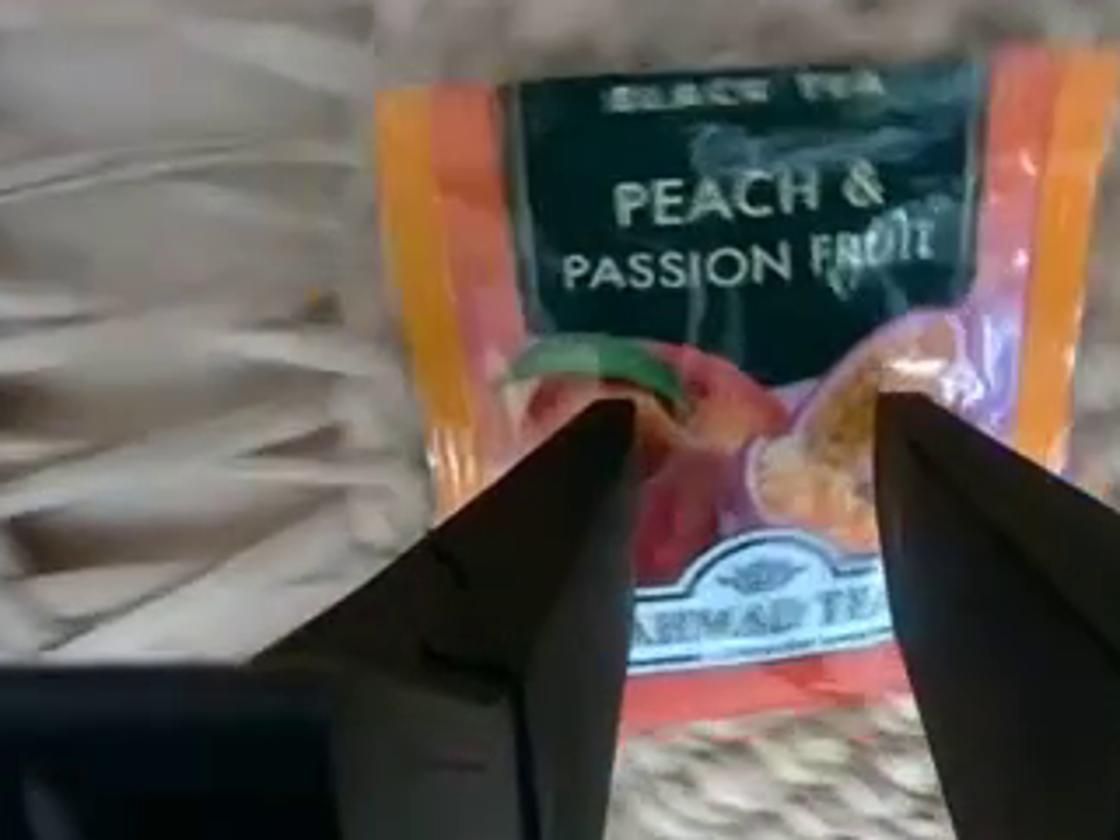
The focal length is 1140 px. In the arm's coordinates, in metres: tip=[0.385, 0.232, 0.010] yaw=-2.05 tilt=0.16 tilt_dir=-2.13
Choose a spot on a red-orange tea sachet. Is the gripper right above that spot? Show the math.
Red-orange tea sachet: pixel (743, 211)
Spot straight below the gripper: (766, 454)
Gap right in the picture ≈ -0.003 m
Gap up in the picture ≈ 0.025 m
Picture right, in the arm's axes = (cos(yaw), sin(yaw)) = (cos(-2.05), sin(-2.05)) = (-0.461, -0.887)
Picture up, in the arm's axes = (-sin(yaw), cos(yaw)) = (0.887, -0.461)
Move = gap right · picture right + gap up · picture up = -0.003 · (-0.461, -0.887) + 0.025 · (0.887, -0.461) = (0.024, -0.009) m
New position = tip + move = (0.385, 0.232) + (0.024, -0.009) = (0.409, 0.223) m
Length of the move = √(0.024² + (-0.009)²) = 0.026 m
Lined up (within 0.02 m)? 0.026 ≥ 0.02, so no
